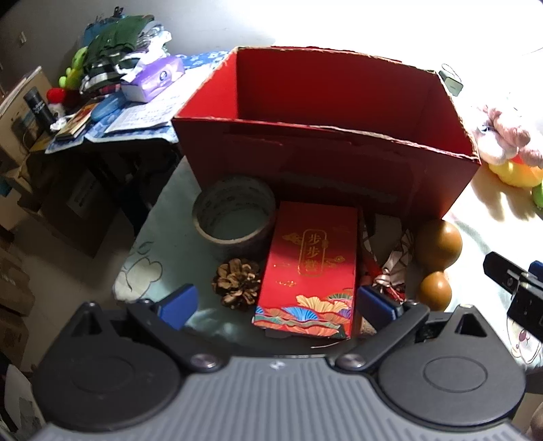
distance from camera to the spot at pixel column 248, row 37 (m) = 0.645
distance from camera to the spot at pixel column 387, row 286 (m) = 0.206
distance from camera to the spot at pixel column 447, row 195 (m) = 0.209
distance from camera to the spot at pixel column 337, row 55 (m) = 0.280
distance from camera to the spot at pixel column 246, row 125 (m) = 0.200
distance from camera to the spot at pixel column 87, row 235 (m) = 1.097
